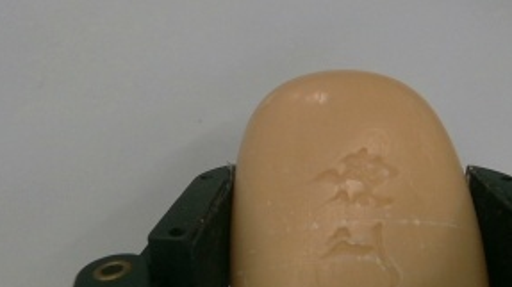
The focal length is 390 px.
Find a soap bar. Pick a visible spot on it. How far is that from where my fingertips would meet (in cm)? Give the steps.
Where the fingertips would meet: at (343, 197), depth ~ 11.4 cm
Soap bar: at (361, 286), depth ~ 7.2 cm
Ahead = object depth - fingertip depth = 7.2 - 11.4 = -4.2 cm
Right of the fingertips ~ 0.0 cm
Down from the fingertips ~ 1.4 cm
Distance = sqrt(ahead**2 + right**2 + down**2) = sqrt((-4.2)**2 + 0.0**2 + 1.4**2) = 4.4 cm
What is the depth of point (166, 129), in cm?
17.4
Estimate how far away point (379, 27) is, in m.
0.208
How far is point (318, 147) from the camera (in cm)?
8.5
